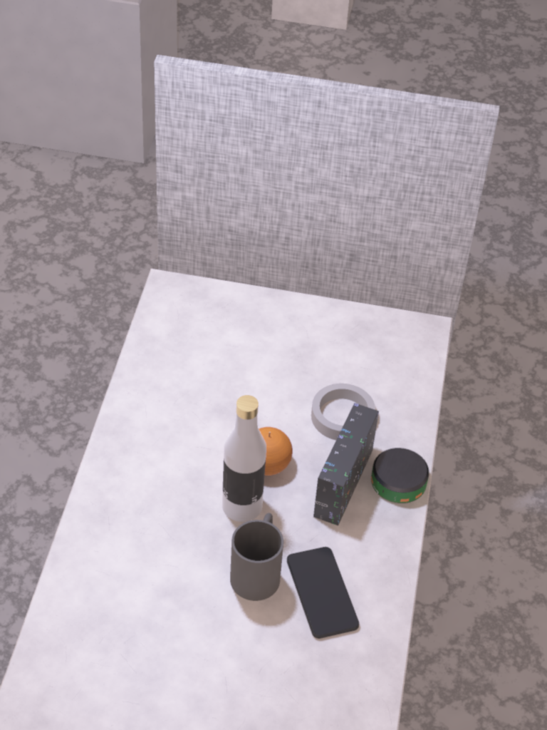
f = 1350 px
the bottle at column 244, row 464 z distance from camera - 189 cm.
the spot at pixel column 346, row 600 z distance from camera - 190 cm.
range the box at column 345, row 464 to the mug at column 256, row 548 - 18 cm.
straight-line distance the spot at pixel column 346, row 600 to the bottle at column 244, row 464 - 24 cm.
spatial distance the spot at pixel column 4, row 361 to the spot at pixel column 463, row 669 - 132 cm.
